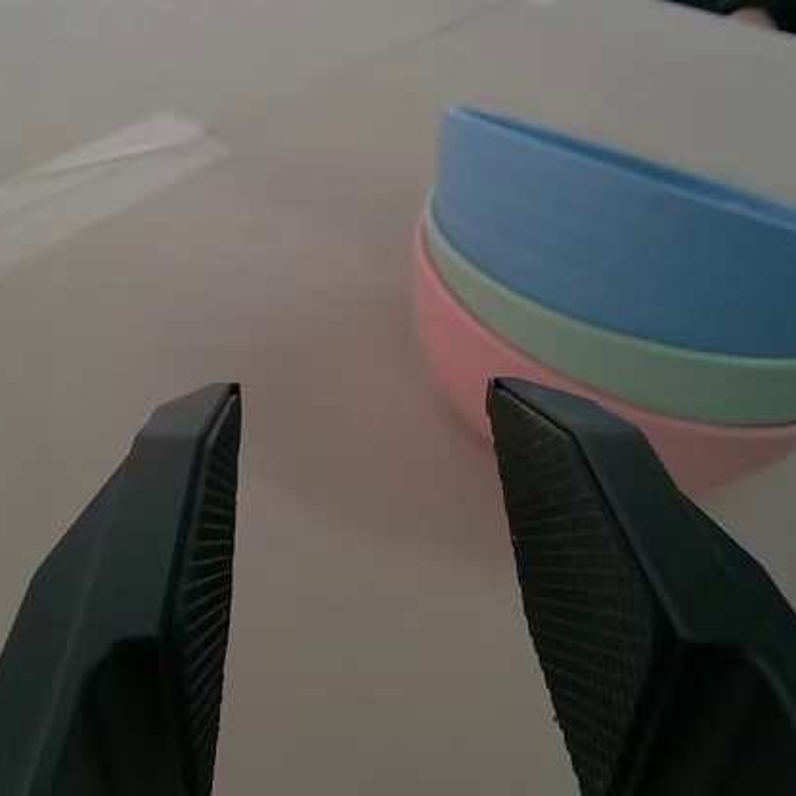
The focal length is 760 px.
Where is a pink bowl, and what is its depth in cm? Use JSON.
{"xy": [464, 353], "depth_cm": 22.5}
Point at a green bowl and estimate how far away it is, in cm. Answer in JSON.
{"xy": [641, 358], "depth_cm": 18.7}
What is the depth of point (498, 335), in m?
0.210
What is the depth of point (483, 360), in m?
0.219
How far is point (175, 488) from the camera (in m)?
0.071
